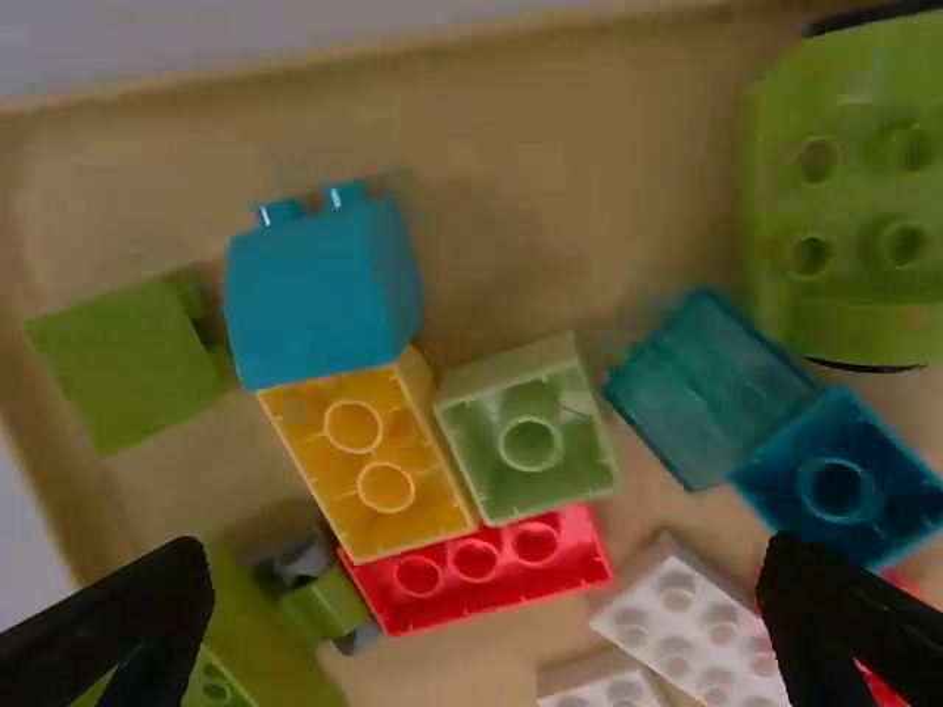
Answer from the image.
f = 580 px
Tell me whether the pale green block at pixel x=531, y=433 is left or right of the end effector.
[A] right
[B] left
A
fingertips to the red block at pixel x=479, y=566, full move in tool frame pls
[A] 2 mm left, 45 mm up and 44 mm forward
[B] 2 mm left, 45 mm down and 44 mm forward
B
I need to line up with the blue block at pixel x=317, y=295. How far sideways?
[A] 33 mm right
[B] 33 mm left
B
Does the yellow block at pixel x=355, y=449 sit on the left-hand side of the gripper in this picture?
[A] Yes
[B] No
A
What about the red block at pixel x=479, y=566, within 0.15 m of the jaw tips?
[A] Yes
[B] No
A
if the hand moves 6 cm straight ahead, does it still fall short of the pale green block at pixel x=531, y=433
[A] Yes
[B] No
B
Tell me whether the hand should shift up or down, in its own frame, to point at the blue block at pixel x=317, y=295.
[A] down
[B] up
B
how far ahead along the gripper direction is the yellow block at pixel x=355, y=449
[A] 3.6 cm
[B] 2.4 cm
A
